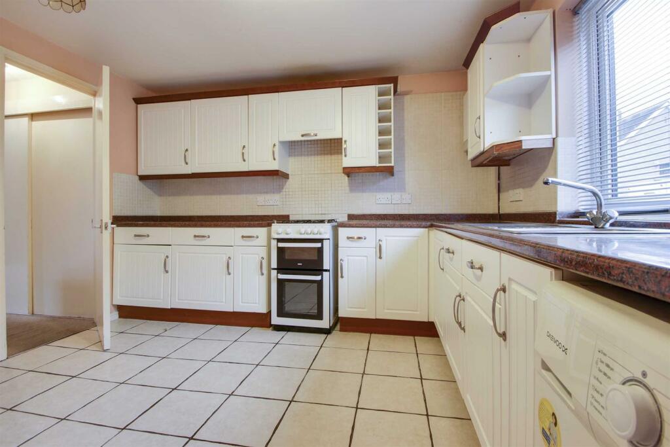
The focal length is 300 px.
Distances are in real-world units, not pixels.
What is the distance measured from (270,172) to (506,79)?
204 cm

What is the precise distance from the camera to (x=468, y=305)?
1.26 metres

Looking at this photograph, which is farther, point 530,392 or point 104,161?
point 104,161

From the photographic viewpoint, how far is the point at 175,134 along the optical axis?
10.1 ft

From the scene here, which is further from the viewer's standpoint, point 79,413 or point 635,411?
point 79,413

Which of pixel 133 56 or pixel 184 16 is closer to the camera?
pixel 184 16

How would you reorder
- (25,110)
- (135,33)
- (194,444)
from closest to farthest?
(194,444) → (135,33) → (25,110)

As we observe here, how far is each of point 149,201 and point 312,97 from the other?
6.93 feet

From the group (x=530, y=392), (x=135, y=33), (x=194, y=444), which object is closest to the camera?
(x=530, y=392)

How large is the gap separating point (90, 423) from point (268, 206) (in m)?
2.18

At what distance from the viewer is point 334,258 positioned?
2631 mm

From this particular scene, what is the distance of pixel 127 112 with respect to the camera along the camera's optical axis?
3037mm

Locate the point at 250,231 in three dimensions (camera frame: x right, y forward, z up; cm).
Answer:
(-74, 261, -7)

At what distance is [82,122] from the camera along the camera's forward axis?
291 cm

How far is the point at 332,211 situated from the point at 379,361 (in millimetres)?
1559

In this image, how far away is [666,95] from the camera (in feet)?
3.83

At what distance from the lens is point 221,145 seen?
298 cm

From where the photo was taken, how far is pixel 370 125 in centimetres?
272

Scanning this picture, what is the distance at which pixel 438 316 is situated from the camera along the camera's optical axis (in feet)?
6.79

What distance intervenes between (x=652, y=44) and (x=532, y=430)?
160cm

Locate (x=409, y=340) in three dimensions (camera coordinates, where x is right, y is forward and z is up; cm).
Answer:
(58, 232, -91)

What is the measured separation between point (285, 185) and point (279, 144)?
45cm

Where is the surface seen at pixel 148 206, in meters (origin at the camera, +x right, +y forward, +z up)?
(-2.04, 3.29, 0.19)
